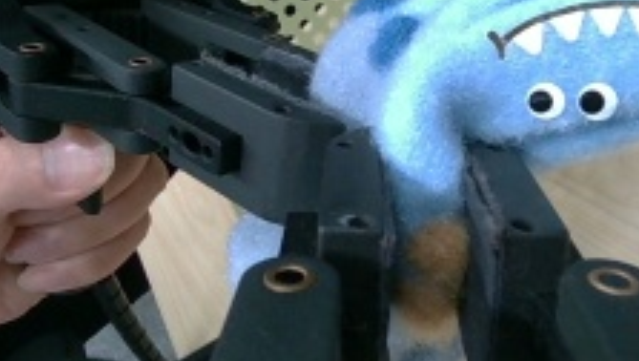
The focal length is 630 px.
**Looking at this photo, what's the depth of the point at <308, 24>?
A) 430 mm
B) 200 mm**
A)

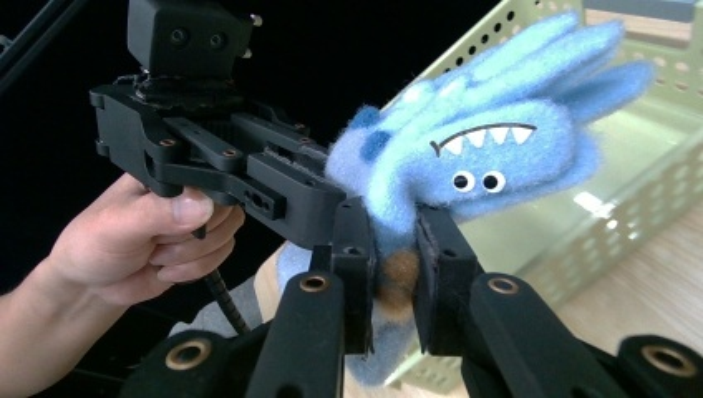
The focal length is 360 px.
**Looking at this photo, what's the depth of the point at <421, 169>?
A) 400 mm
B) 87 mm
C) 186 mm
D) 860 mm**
B)

